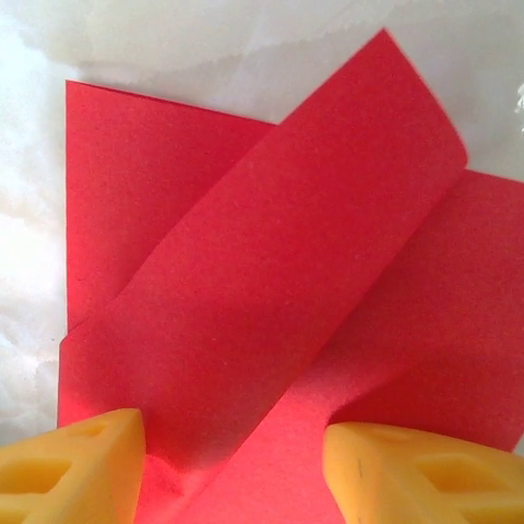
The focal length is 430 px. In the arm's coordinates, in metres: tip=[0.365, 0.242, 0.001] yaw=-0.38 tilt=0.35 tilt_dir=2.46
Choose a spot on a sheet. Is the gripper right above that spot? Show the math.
Sheet: at (275, 274)
Where the gripper would land: (245, 428)
Gap right in the image: about 0.008 m
Gap up in the image: about 0.038 m
Image right, in the arm's axes = (cos(yaw), sin(yaw)) = (cos(-0.38), sin(-0.38)) = (0.929, -0.371)
Image up, in the arm's axes = (-sin(yaw), cos(yaw)) = (0.371, 0.929)
Move = gap right * image right + gap up * image up = 0.008 * (0.929, -0.371) + 0.038 * (0.371, 0.929) = (0.022, 0.032) m
Target = tip + move = (0.365, 0.242) + (0.022, 0.032) = (0.387, 0.274) m
Distance to move = sqrt(0.022^2 + 0.032^2) = 0.039 m
Lined up (within 0.02 m)? 0.039 >= 0.02, so no
